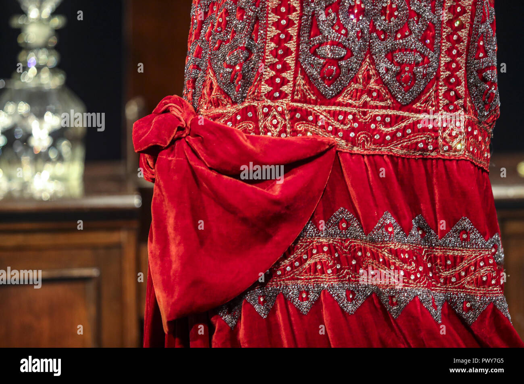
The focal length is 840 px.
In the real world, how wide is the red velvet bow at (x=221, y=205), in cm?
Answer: ~26.0 cm
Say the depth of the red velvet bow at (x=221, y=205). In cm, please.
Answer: ~103.2 cm
